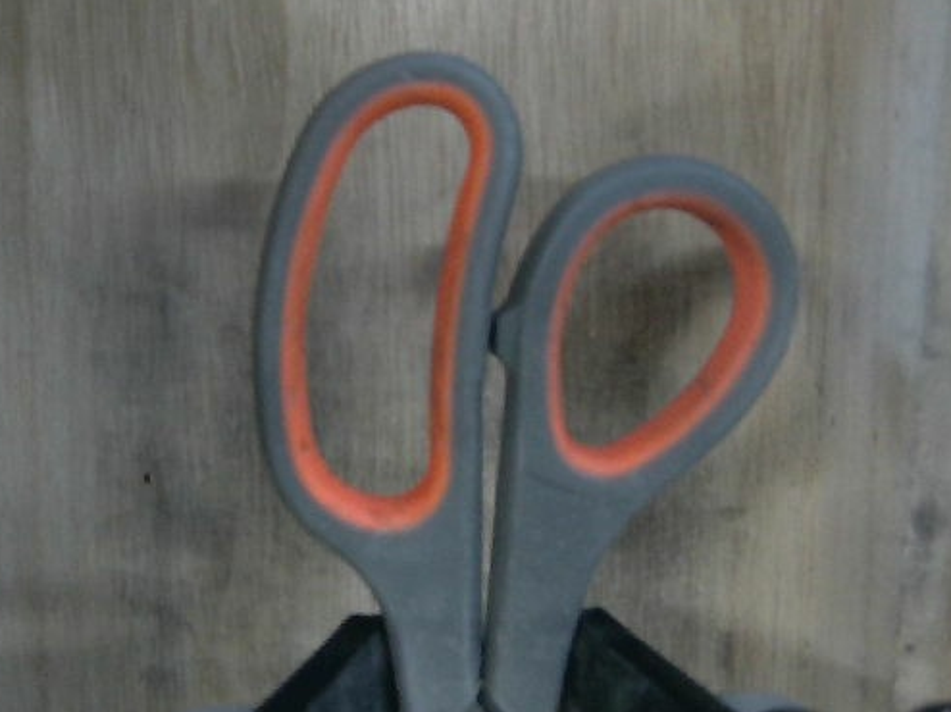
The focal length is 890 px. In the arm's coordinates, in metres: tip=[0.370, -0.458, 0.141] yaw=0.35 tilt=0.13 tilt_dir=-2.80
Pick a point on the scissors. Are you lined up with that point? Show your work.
Scissors: pixel (476, 674)
Going straight down, the gripper lands at: (472, 642)
Gap right in the picture ≈ 0.002 m
Gap up in the picture ≈ 0.003 m
Picture right, in the arm's axes = (cos(yaw), sin(yaw)) = (cos(0.35), sin(0.35)) = (0.939, 0.343)
Picture up, in the arm's axes = (-sin(yaw), cos(yaw)) = (-0.343, 0.939)
Move = gap right × picture right + gap up × picture up = 0.002 × (0.939, 0.343) + 0.003 × (-0.343, 0.939) = (0.001, 0.004) m
New position = tip + move = (0.370, -0.458) + (0.001, 0.004) = (0.371, -0.454) m
Length of the move = √(0.001² + 0.004²) = 0.004 m
Lined up (within 0.02 m)? 0.004 < 0.02, so yes
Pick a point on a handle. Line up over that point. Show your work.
Handle: pixel (412, 543)
Going straight down, the gripper lands at: (472, 642)
Gap right in the picture ≈ -0.007 m
Gap up in the picture ≈ 0.026 m
Picture right, in the arm's axes = (cos(yaw), sin(yaw)) = (cos(0.35), sin(0.35)) = (0.939, 0.343)
Picture up, in the arm's axes = (-sin(yaw), cos(yaw)) = (-0.343, 0.939)
Move = gap right × picture right + gap up × picture up = -0.007 × (0.939, 0.343) + 0.026 × (-0.343, 0.939) = (-0.015, 0.022) m
New position = tip + move = (0.370, -0.458) + (-0.015, 0.022) = (0.355, -0.436) m
Length of the move = √((-0.015)² + 0.022²) = 0.027 m
Lined up before the move (within 0.02 m)? 0.027 ≥ 0.02, so no
